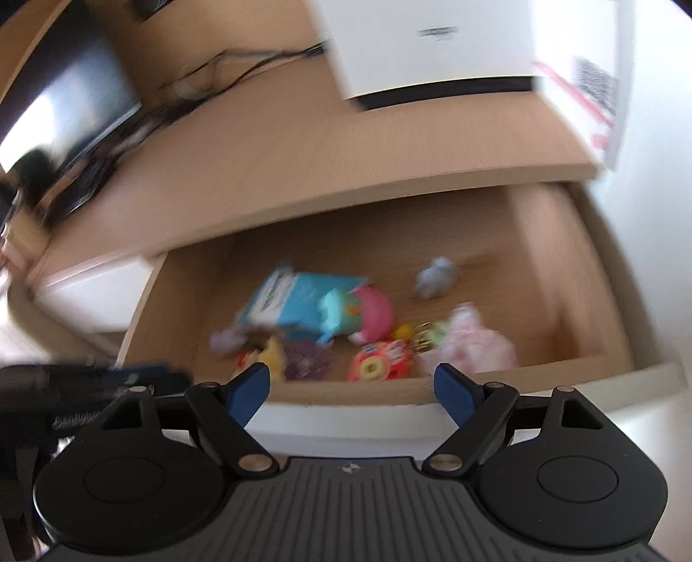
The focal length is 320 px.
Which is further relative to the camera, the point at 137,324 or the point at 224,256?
the point at 224,256

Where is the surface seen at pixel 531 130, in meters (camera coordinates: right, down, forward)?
(0.155, -0.141, 0.224)

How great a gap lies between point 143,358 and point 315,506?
31.1 cm

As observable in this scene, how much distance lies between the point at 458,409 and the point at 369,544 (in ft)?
0.244

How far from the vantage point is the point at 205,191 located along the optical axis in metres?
0.318

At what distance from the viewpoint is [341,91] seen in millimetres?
370

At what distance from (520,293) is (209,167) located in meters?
0.375

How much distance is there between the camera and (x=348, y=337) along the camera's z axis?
30.0 cm

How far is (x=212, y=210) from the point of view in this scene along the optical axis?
29.1 centimetres

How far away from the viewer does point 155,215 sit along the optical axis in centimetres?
33.6

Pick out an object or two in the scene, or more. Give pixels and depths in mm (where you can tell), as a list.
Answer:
- dark monitor (65, 95)
- red round toy (381, 361): 266 mm
- pink cloth (476, 342)

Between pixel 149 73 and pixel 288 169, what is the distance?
0.759 meters

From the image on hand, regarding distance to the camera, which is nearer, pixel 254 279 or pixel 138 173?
pixel 254 279

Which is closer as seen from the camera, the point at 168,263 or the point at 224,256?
the point at 168,263

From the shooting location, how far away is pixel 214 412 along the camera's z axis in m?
0.073

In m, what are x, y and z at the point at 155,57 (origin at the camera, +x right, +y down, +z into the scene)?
(-0.524, -0.623, 0.562)

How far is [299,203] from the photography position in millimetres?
258

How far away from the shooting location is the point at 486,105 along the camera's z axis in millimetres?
262
